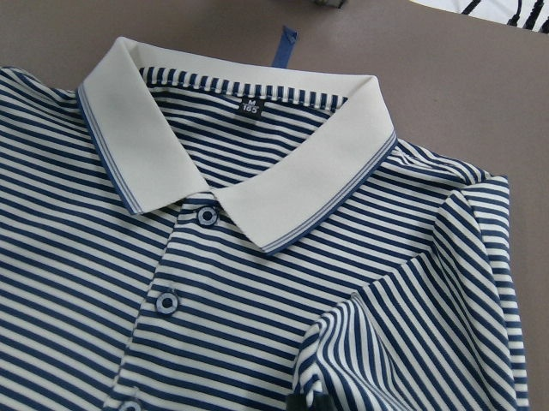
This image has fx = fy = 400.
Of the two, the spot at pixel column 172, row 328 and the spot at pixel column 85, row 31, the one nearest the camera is the spot at pixel column 172, row 328.
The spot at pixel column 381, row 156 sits 23 cm from the camera.
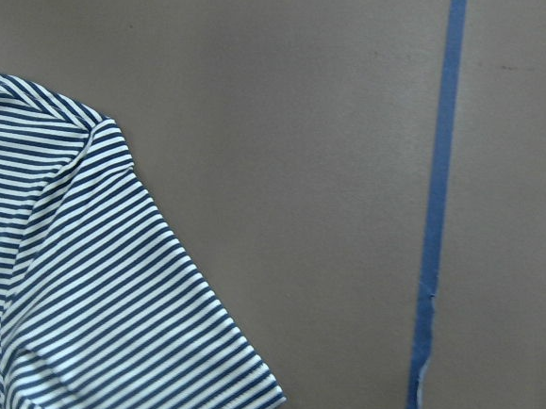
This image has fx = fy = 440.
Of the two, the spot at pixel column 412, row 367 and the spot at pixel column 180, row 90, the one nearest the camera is the spot at pixel column 412, row 367.
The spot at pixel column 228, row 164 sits 27 cm from the camera.
